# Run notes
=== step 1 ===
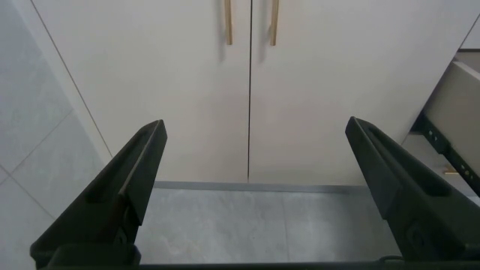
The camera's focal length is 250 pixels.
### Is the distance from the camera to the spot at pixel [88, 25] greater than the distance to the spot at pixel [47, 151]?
No

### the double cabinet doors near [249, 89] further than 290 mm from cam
Yes

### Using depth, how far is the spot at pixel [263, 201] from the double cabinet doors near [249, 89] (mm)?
394

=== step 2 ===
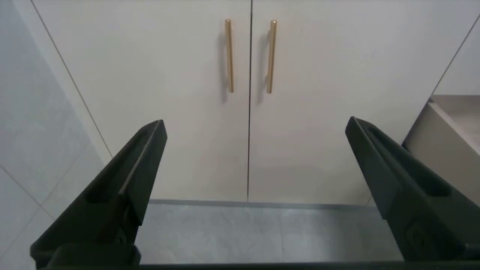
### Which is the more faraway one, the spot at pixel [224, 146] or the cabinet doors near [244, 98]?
spot at pixel [224, 146]

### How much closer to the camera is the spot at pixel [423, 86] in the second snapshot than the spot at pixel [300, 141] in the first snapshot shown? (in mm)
110

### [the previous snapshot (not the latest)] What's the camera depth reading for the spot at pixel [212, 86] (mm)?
468

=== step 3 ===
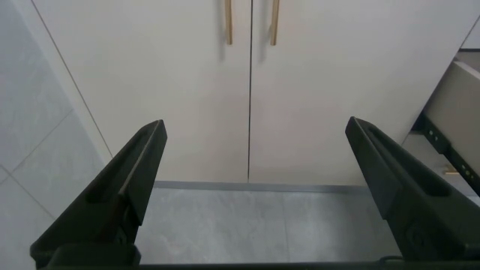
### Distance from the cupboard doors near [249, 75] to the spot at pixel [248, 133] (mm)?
146

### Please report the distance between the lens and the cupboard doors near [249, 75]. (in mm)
451

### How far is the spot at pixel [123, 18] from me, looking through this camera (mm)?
389

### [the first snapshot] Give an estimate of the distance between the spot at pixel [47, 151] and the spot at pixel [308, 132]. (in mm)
526

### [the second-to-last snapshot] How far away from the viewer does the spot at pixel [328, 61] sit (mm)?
424

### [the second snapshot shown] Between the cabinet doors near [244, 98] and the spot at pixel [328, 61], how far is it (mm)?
165

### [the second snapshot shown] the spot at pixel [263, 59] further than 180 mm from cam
Yes

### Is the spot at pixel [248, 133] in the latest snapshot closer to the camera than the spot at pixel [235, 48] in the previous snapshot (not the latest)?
No

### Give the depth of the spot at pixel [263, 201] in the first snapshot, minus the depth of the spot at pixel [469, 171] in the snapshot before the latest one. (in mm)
341

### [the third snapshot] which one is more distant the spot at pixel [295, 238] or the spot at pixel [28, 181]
spot at pixel [295, 238]

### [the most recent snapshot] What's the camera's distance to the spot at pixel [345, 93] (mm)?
471

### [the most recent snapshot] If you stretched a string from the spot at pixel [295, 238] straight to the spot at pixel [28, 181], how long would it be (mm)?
608

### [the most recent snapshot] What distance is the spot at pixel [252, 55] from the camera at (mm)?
423

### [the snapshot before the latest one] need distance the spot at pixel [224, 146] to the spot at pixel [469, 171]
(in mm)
453

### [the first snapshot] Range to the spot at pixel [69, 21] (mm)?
395

